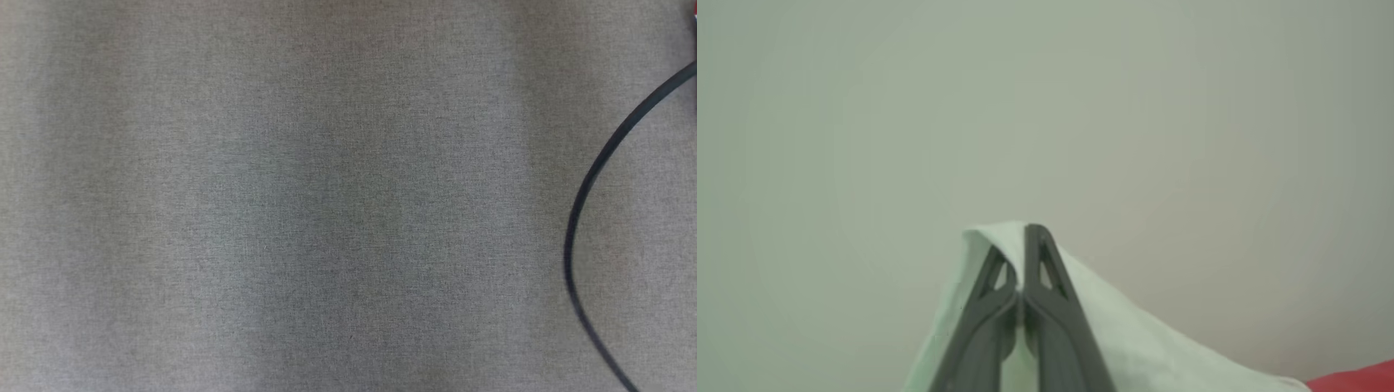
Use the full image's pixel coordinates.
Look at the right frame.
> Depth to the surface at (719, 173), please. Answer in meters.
0.256
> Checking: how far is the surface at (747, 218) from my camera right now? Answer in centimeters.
26.3
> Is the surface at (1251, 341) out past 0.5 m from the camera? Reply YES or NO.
NO
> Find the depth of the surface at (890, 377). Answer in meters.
0.263
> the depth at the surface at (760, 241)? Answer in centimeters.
26.5
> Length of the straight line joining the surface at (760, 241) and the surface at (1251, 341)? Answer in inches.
15.6
